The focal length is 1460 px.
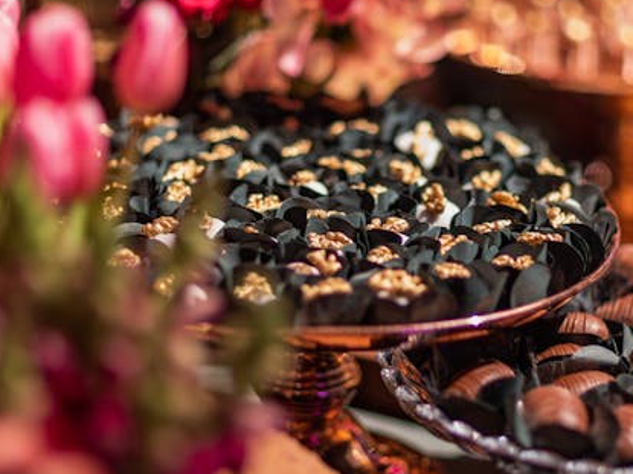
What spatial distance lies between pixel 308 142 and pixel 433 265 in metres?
0.25

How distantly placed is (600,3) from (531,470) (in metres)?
0.84

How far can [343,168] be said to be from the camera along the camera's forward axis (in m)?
0.93

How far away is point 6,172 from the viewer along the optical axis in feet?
1.84

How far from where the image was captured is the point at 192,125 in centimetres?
100

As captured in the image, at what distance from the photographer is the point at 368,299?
72 centimetres

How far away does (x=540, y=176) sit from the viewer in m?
0.90

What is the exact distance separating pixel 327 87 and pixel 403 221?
0.26m

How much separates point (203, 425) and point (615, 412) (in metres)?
0.31

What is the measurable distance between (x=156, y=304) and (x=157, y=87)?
0.29 feet

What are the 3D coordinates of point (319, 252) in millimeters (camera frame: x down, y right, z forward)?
(8, 2, 768)

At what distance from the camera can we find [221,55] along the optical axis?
3.45ft

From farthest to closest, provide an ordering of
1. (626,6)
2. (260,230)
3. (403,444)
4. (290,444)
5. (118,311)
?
(626,6), (403,444), (260,230), (290,444), (118,311)

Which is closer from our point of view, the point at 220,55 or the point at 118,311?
the point at 118,311

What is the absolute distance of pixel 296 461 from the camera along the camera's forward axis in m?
0.64

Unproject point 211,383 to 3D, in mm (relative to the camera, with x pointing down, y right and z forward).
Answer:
(113, -81, 1136)

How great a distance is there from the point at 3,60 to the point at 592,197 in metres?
0.42

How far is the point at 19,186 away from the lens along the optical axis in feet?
1.57

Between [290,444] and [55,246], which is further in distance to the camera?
[290,444]

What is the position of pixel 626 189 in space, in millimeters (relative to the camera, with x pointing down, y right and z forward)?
(-49, 320, 1491)

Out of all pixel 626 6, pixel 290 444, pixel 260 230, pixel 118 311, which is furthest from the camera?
pixel 626 6

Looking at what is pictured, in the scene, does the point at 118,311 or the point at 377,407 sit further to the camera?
the point at 377,407

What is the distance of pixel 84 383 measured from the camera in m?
0.47
